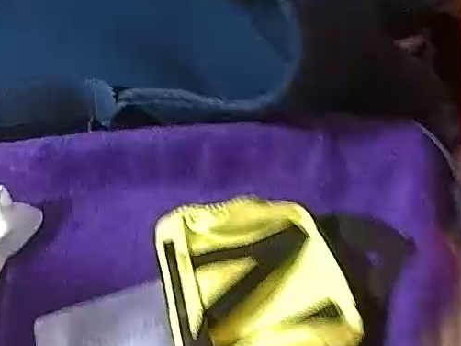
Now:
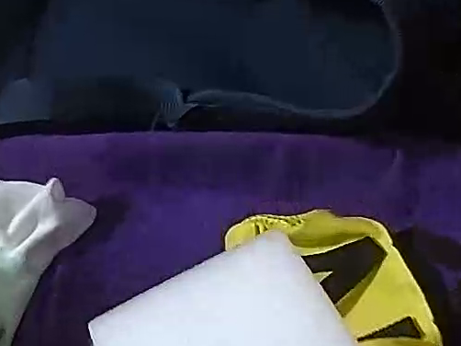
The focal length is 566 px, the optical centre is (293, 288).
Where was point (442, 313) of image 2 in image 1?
[362, 296]
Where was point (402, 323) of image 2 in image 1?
[323, 308]
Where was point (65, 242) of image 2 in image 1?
[15, 247]
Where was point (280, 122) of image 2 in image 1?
[205, 115]
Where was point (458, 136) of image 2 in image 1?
[381, 115]
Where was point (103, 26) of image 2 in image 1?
[38, 31]
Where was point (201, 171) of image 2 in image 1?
[136, 168]
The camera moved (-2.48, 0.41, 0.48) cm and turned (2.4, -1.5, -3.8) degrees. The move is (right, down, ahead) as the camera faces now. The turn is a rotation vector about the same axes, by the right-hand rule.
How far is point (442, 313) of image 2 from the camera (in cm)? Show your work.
In image 1: (362, 296)
Lens distortion: small
With the camera's turn undone = (362, 296) rotated by (-2.4, 1.5, 3.8) degrees = (376, 325)
Shift in x = 376 - 442 = -66 px
Pixels from centre = 376 - 293 = 83 px
Depth = (focal length × move right - pixels from centre × move ahead) / shift = (566 × (-2.48) - 83 × 0.48) / (-66) = (-1403.68 - 39.84) / (-66) = -1443.52 / (-66) = 21.9 cm
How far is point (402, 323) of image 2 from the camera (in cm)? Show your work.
In image 1: (323, 308)
Lens distortion: small
With the camera's turn undone = (323, 308) rotated by (-2.4, 1.5, 3.8) degrees = (336, 334)
Shift in x = 336 - 402 = -66 px
Pixels from centre = 336 - 293 = 43 px
Depth = (focal length × move right - pixels from centre × move ahead) / shift = (566 × (-2.48) - 43 × 0.48) / (-66) = (-1403.68 - 20.64) / (-66) = -1424.32 / (-66) = 21.6 cm
